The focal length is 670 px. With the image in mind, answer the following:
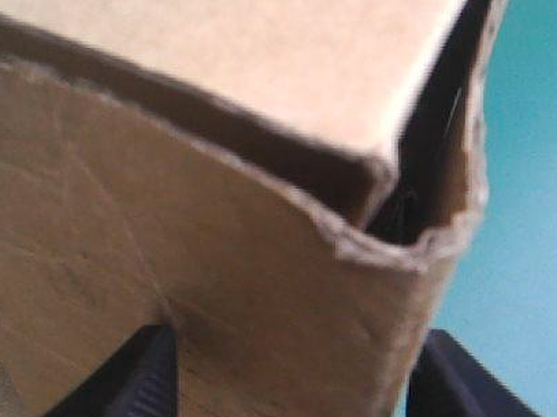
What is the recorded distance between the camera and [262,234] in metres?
0.09

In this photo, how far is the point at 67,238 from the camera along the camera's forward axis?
0.12 metres

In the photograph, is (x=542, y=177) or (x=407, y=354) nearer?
(x=407, y=354)

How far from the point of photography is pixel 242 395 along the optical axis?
13.0cm

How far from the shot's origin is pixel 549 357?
266 mm

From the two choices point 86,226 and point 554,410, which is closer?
point 86,226

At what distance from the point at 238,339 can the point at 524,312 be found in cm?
19.4

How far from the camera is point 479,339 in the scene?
10.58 inches

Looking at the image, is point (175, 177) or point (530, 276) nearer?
point (175, 177)

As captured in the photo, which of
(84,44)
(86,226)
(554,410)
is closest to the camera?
(84,44)

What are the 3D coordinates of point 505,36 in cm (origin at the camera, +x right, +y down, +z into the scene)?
(12.3, -9.3, 36.4)

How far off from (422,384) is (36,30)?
0.08 meters

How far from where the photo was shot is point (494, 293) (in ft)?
0.92

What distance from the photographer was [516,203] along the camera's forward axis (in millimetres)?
305

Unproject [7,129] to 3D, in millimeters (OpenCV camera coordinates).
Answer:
(-42, -12, 106)

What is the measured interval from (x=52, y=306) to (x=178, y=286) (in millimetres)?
52

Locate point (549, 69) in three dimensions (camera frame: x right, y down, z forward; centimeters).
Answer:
(14.1, -7.3, 35.2)

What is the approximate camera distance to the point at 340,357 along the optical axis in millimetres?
103

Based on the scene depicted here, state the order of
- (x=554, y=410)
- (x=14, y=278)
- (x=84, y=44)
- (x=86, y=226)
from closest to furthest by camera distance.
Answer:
1. (x=84, y=44)
2. (x=86, y=226)
3. (x=14, y=278)
4. (x=554, y=410)

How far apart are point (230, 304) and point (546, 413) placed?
0.626 ft

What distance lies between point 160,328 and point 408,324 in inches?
1.75

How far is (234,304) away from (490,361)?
0.18 metres

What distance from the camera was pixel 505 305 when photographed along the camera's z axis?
0.910 ft
